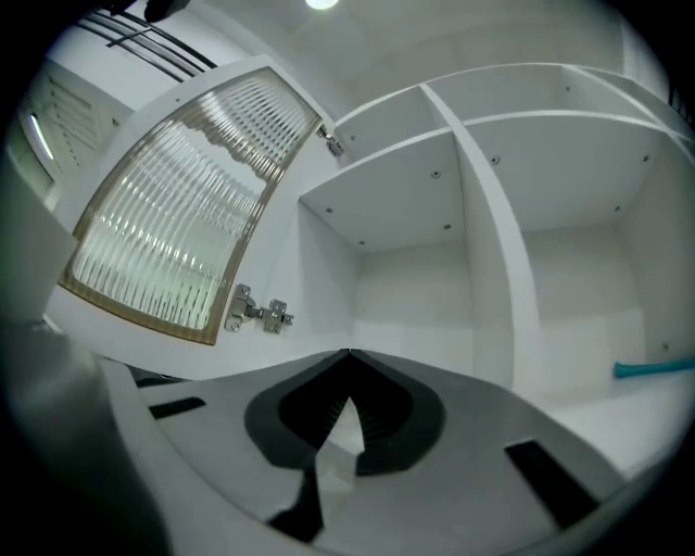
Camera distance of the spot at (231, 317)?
0.182 meters.
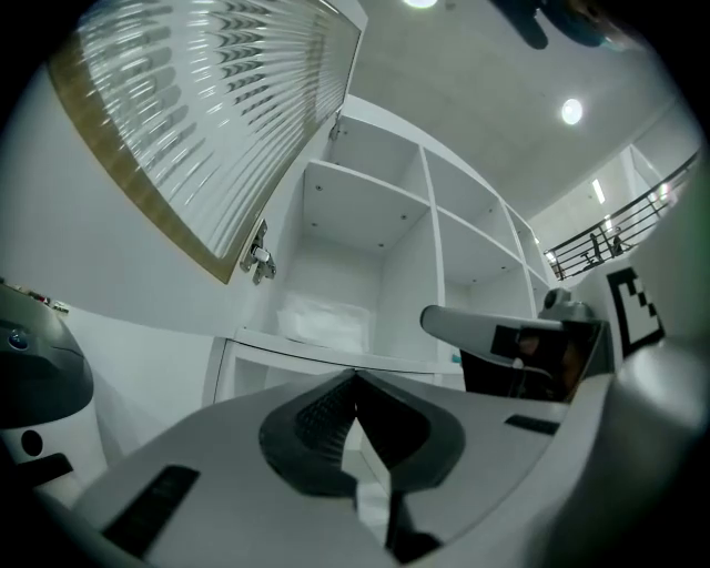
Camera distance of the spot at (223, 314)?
0.132 meters.
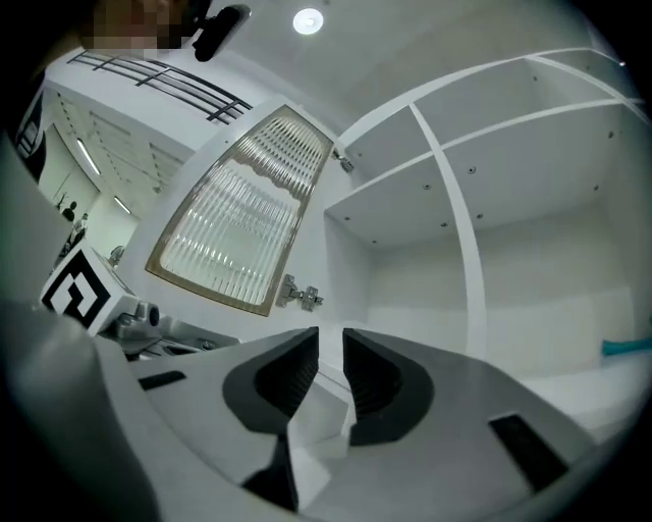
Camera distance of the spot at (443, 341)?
0.266 meters.
